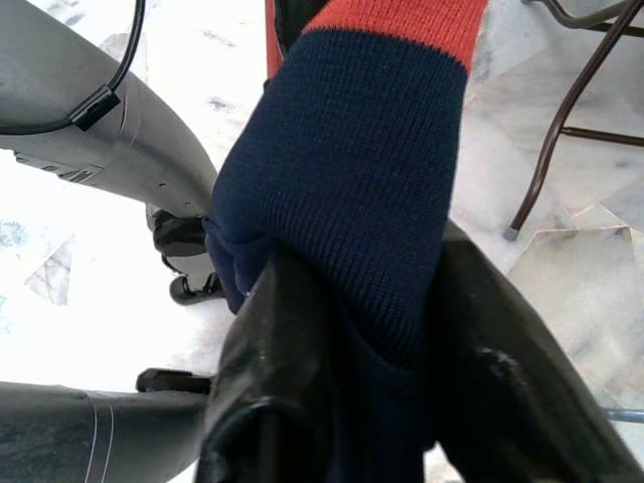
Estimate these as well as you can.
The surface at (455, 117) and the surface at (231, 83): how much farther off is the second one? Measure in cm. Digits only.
85.1
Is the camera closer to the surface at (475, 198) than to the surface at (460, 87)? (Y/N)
N
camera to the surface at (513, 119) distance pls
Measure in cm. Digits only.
92.3
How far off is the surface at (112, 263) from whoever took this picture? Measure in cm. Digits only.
81.2
